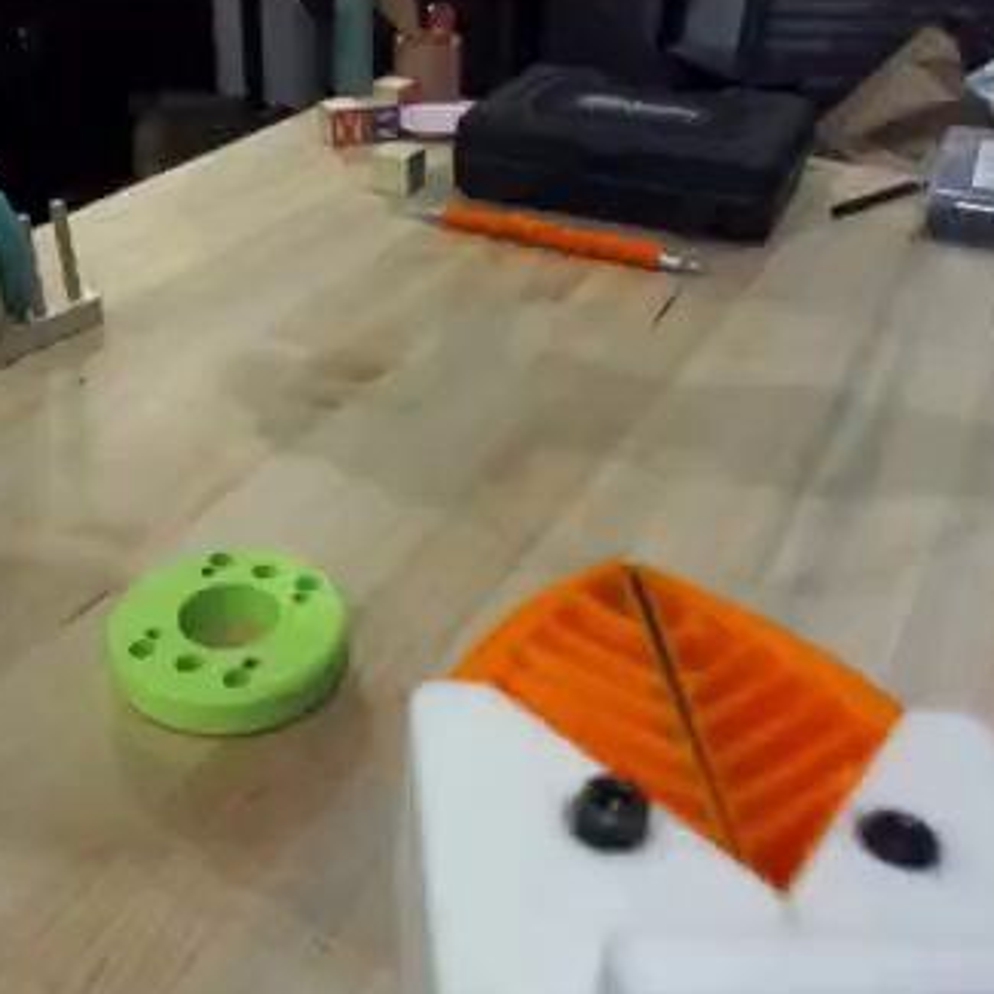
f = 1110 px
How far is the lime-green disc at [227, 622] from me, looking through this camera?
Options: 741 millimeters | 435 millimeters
435 millimeters

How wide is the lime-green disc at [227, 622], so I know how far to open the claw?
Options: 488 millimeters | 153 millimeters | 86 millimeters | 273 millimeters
86 millimeters

